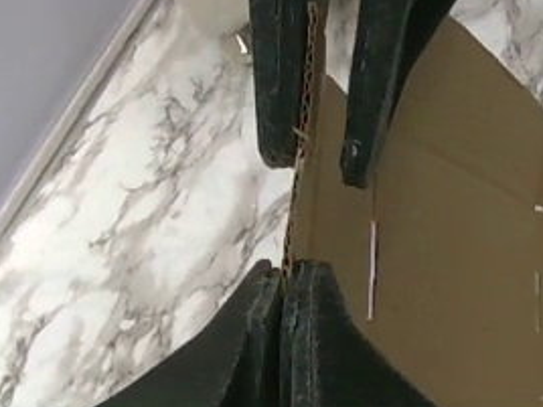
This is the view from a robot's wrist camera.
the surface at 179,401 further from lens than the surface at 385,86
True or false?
False

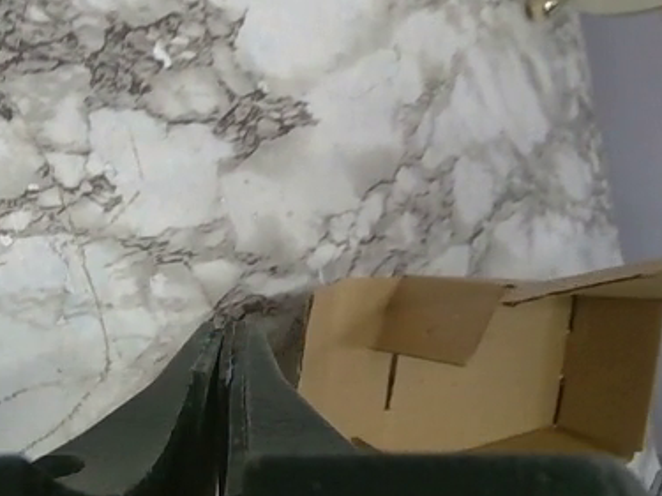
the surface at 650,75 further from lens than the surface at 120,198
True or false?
True

